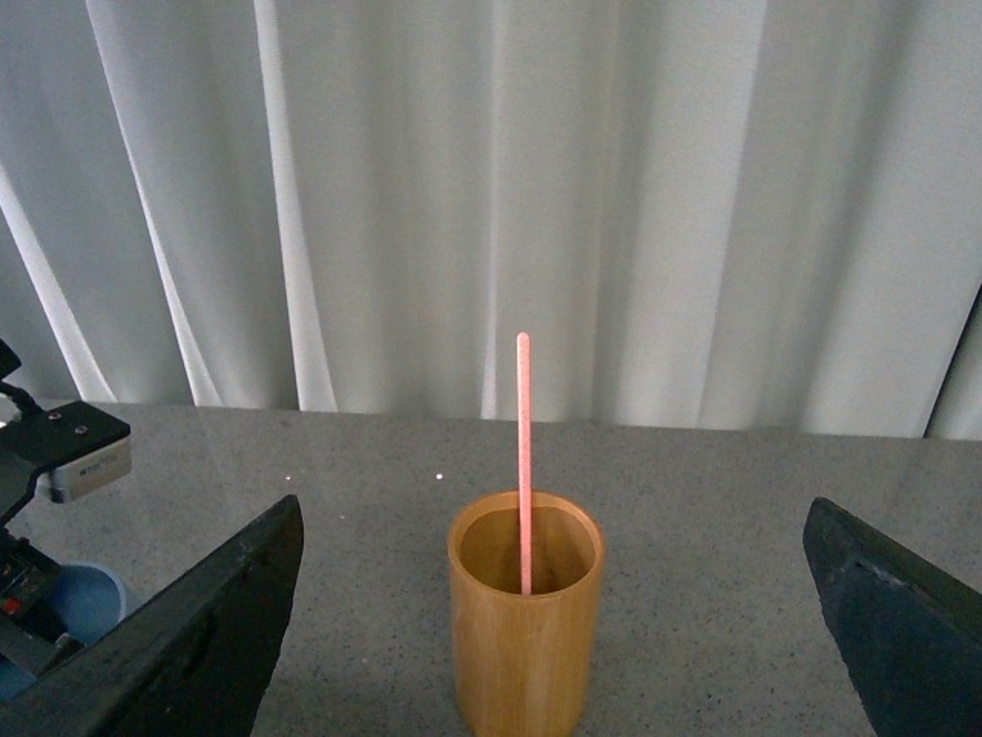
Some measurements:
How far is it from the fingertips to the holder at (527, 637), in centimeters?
About 22 cm.

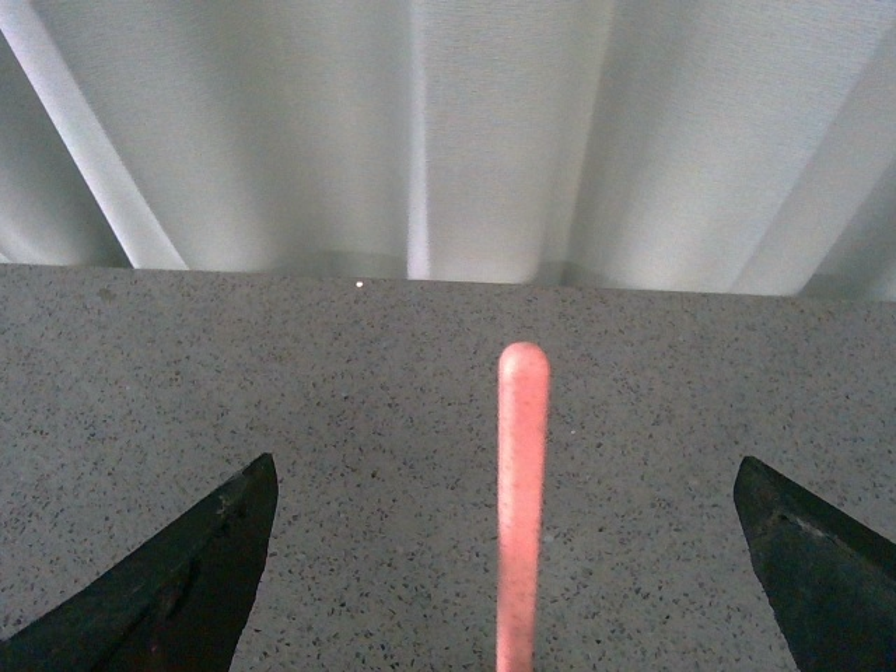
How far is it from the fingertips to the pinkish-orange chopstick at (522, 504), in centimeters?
About 1 cm.

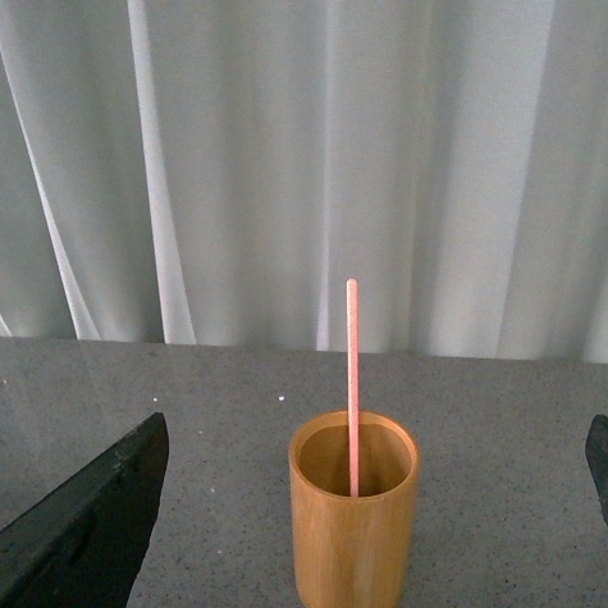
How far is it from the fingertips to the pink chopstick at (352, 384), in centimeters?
About 24 cm.

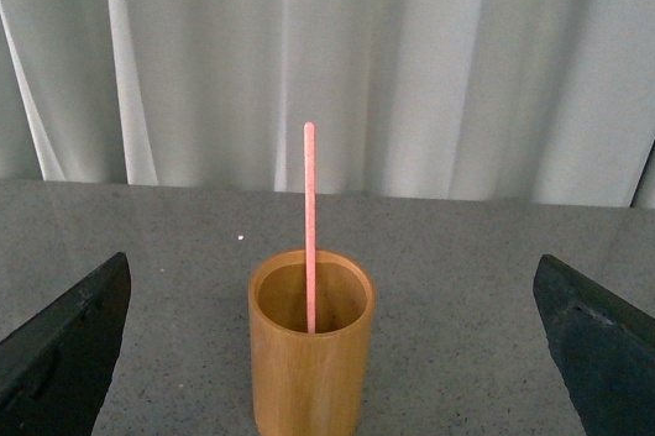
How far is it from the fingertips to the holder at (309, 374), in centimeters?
About 23 cm.

